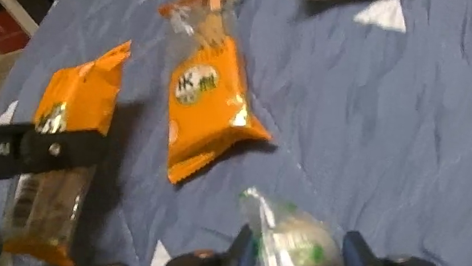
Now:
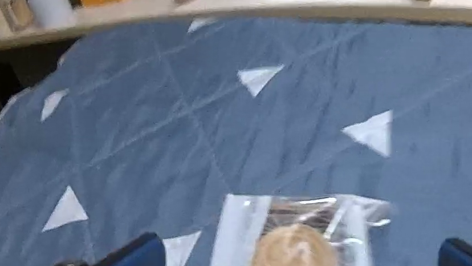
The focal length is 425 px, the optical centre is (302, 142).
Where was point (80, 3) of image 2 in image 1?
out of view
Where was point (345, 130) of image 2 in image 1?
out of view
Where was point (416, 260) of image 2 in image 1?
out of view
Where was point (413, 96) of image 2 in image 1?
out of view
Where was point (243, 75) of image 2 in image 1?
out of view
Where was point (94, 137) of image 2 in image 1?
out of view
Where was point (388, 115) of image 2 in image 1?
out of view
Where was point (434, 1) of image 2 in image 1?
out of view
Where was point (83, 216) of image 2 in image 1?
out of view
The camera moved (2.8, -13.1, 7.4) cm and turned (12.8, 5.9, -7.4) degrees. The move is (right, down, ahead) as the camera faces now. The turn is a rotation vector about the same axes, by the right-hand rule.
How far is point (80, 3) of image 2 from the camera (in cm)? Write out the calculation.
Match in image 1: out of view, so can't triangulate
Depth ≈ 59.3 cm
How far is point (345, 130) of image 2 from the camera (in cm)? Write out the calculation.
Match in image 1: out of view, so can't triangulate
Depth ≈ 29.0 cm
